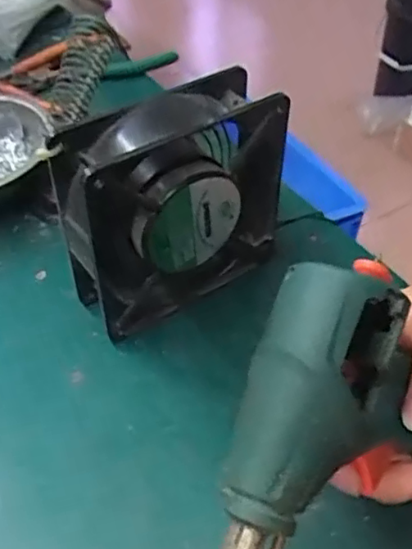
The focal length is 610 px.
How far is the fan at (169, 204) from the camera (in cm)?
33.1
